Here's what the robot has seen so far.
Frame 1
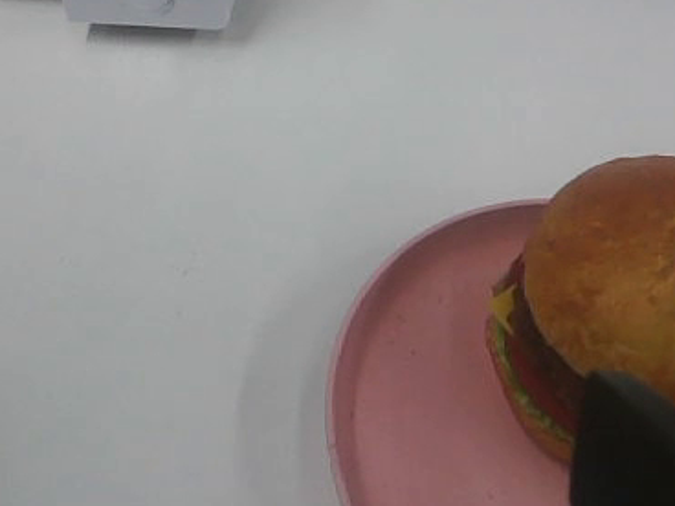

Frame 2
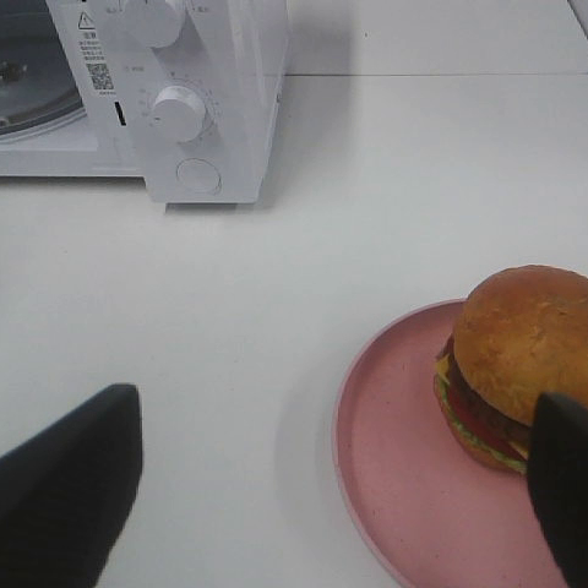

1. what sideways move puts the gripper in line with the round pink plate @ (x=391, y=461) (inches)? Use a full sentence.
The horizontal offset in the image from the tool tip to the round pink plate @ (x=391, y=461) is 1.1 inches to the right.
